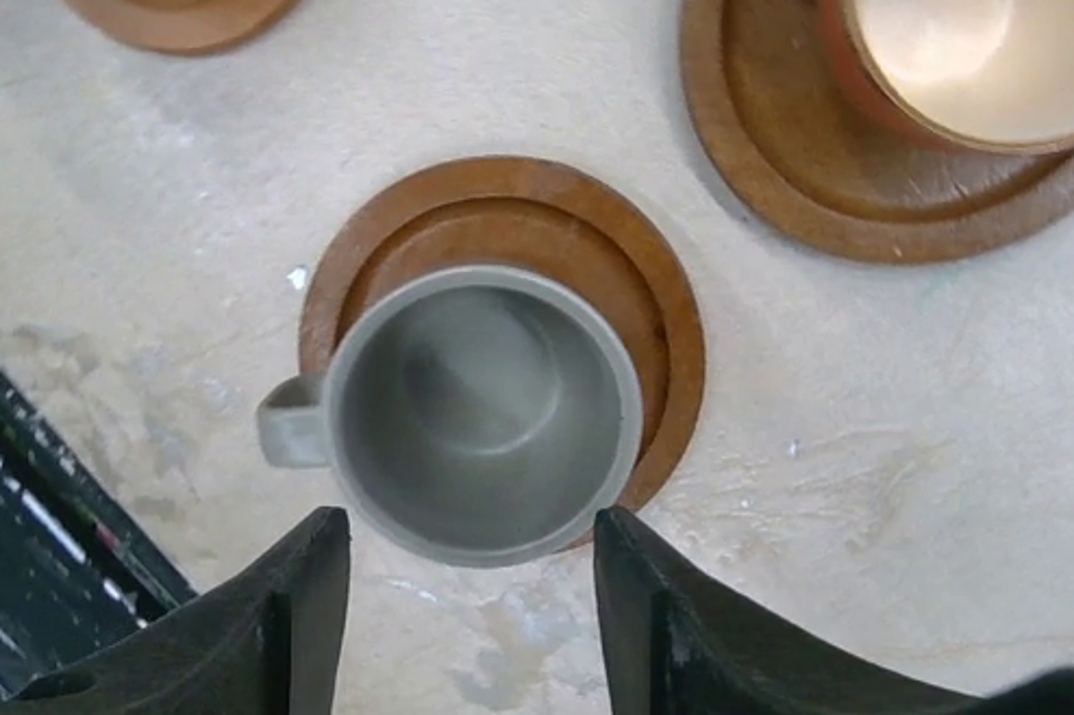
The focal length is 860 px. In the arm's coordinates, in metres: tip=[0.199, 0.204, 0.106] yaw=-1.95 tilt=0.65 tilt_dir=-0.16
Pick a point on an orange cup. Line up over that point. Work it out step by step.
Orange cup: at (992, 22)
Spot straight below the gripper: (526, 407)
Offset right in the picture ≈ 0.104 m
Offset up in the picture ≈ 0.092 m
Picture right, in the arm's axes = (cos(yaw), sin(yaw)) = (cos(-1.95), sin(-1.95)) = (-0.370, -0.929)
Picture up, in the arm's axes = (-sin(yaw), cos(yaw)) = (0.929, -0.370)
Move = offset right * picture right + offset up * picture up = 0.104 * (-0.370, -0.929) + 0.092 * (0.929, -0.370) = (0.047, -0.131) m
Goal = tip + move = (0.199, 0.204) + (0.047, -0.131) = (0.246, 0.073) m
Distance to move = sqrt(0.047^2 + (-0.131)^2) = 0.139 m
Lined up before the move (within 0.02 m)? 0.139 >= 0.02, so no
